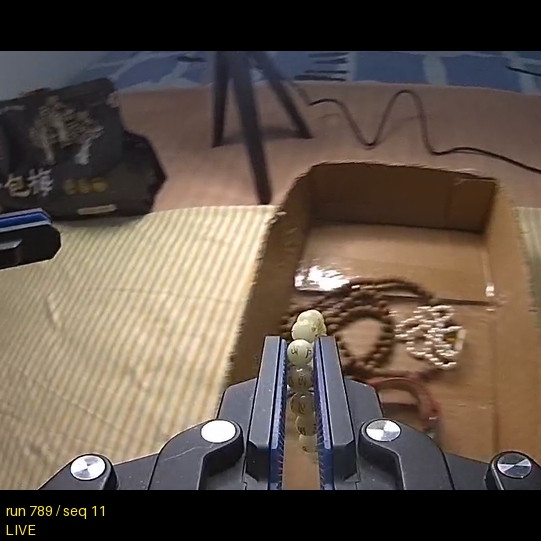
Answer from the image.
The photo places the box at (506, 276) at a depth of 27.1 centimeters.
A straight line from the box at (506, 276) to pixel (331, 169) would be 16.0 centimeters long.
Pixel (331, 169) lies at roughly 33.1 centimeters from the camera.
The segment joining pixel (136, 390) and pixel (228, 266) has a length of 13.1 centimeters.
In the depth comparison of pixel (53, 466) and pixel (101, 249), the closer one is pixel (53, 466).
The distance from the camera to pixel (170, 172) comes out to 47.2 centimeters.
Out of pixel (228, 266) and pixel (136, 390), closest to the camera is pixel (136, 390).
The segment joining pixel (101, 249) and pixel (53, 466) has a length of 21.8 centimeters.
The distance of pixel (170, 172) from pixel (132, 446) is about 30.9 centimeters.
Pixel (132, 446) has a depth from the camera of 27.5 centimeters.
